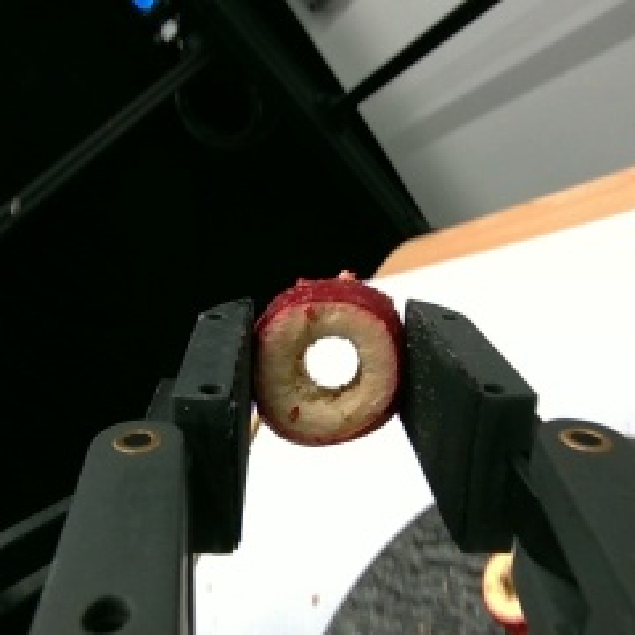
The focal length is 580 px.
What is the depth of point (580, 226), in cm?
39.1
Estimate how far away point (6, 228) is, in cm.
125.5
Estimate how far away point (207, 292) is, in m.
1.521
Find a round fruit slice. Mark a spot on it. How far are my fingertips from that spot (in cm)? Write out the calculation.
Where the fingertips would meet: at (329, 360), depth ≈ 11.2 cm
Round fruit slice: at (326, 310), depth ≈ 10.3 cm
Ahead = object depth - fingertip depth = 10.3 - 11.2 = -0.9 cm
Right of the fingertips ≈ -0.1 cm
Down from the fingertips ≈ -1.0 cm
Distance = √(ahead² + right² + down²) = √((-0.9)² + (-0.1)² + (-1.0)²) = 1.3 cm
